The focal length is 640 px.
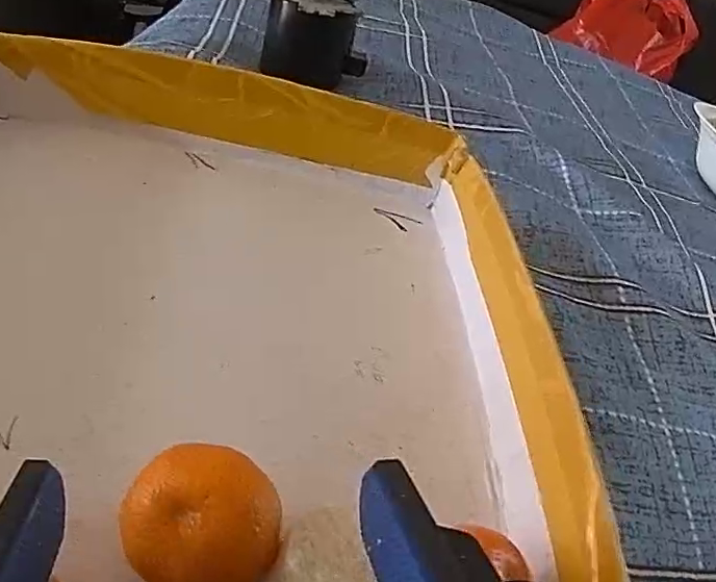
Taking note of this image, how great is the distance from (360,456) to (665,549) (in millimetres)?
123

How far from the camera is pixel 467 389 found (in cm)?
23.1

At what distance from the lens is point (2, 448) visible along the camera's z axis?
14.9cm

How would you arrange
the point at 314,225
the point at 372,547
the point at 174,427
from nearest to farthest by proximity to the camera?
the point at 372,547 → the point at 174,427 → the point at 314,225

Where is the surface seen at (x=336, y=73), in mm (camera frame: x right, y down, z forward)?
(-10, -144, 410)

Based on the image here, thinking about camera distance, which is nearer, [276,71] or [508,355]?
[508,355]

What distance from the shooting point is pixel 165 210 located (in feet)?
0.813

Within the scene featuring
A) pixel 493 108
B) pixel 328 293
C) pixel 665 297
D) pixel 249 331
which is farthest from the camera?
pixel 493 108

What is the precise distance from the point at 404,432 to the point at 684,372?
167 mm

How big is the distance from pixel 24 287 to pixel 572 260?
0.259 m

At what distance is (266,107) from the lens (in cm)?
28.7

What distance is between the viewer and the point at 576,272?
318 mm

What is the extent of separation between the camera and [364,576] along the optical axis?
0.128m

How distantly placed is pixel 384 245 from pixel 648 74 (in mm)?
979

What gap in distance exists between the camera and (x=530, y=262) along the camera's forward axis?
0.318m

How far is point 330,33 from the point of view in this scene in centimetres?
38.9

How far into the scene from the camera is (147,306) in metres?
0.207

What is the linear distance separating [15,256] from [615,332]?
0.864 ft

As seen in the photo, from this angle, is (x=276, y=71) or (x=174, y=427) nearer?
(x=174, y=427)

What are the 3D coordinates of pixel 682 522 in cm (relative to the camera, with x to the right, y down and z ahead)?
(13.0, 8.5, 21.4)

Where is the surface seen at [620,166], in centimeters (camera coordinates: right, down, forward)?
(20.2, -9.2, 45.1)

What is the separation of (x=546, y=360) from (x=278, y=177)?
0.153 metres

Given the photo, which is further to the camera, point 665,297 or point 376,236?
point 665,297
